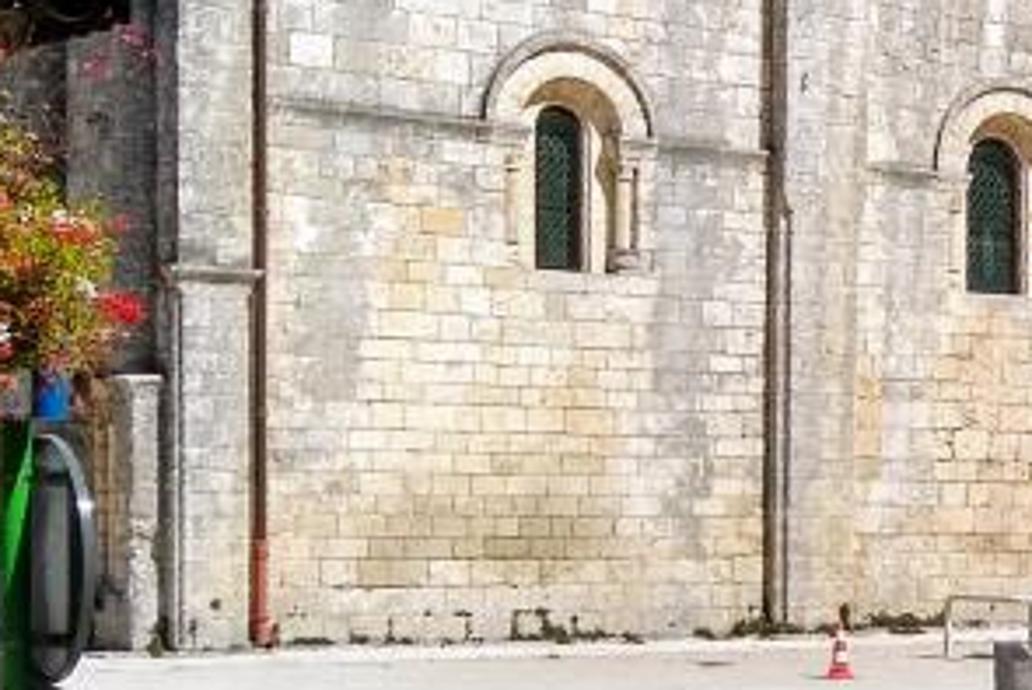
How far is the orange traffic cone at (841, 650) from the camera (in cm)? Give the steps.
Edges: (843, 626), (837, 682)
Actual size ≈ 39.3 cm
Size in pixels = √((843 − 837)² + (682 − 626)²) = 56 px
Focal length ≈ 2760 px
Depth = focal length × actual size / size in pixels = 2760 × 39.3 / 56 = 1936.9 cm
